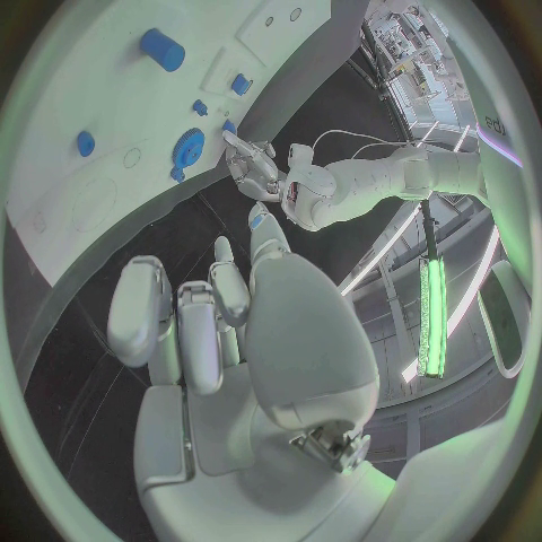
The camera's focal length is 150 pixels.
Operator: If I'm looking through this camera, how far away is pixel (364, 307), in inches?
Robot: approximately 98 inches
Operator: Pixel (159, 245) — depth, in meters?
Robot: approximately 0.64 meters
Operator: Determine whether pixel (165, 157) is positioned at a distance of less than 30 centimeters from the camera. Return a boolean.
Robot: true
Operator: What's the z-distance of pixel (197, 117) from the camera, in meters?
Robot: approximately 0.17 meters
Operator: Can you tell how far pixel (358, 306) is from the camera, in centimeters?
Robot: approximately 255 centimeters
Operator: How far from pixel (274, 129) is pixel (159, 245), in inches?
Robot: approximately 27 inches
